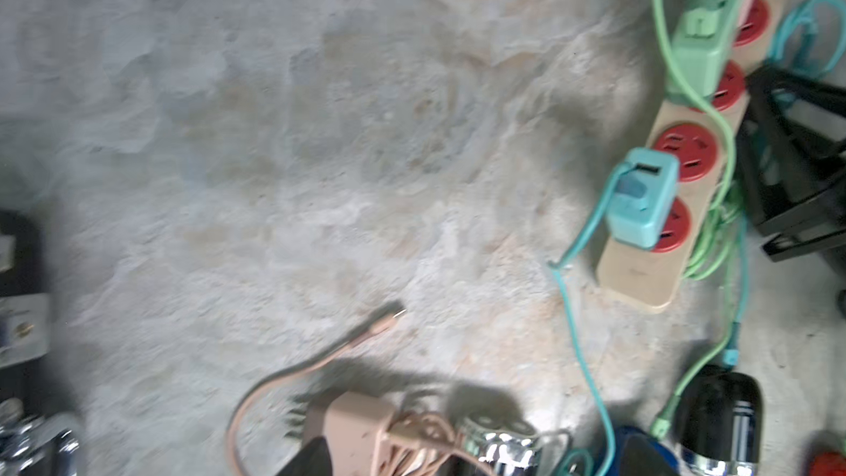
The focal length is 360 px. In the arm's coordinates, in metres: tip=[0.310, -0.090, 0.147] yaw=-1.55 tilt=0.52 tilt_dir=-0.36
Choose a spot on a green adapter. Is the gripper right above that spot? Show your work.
Green adapter: at (706, 28)
Where the gripper would land: (430, 328)
Offset right in the picture ≈ 0.149 m
Offset up in the picture ≈ 0.163 m
Picture right, in the arm's axes = (cos(yaw), sin(yaw)) = (cos(-1.55), sin(-1.55)) = (0.021, -1.000)
Picture up, in the arm's axes = (-sin(yaw), cos(yaw)) = (1.000, 0.021)
Move = offset right · picture right + offset up · picture up = 0.149 · (0.021, -1.000) + 0.163 · (1.000, 0.021) = (0.166, -0.146) m
Goal = tip + move = (0.310, -0.090) + (0.166, -0.146) = (0.476, -0.236) m
Distance to move = √(0.166² + (-0.146)²) = 0.221 m
Lined up (within 0.02 m)? 0.221 ≥ 0.02, so no
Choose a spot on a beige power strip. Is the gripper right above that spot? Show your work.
Beige power strip: at (638, 275)
Where the gripper would land: (430, 328)
Offset right in the picture ≈ 0.126 m
Offset up in the picture ≈ 0.031 m
Picture right, in the arm's axes = (cos(yaw), sin(yaw)) = (cos(-1.55), sin(-1.55)) = (0.021, -1.000)
Picture up, in the arm's axes = (-sin(yaw), cos(yaw)) = (1.000, 0.021)
Move = offset right · picture right + offset up · picture up = 0.126 · (0.021, -1.000) + 0.031 · (1.000, 0.021) = (0.034, -0.125) m
Goal = tip + move = (0.310, -0.090) + (0.034, -0.125) = (0.344, -0.215) m
Distance to move = √(0.034² + (-0.125)²) = 0.130 m
Lined up (within 0.02 m)? 0.130 ≥ 0.02, so no
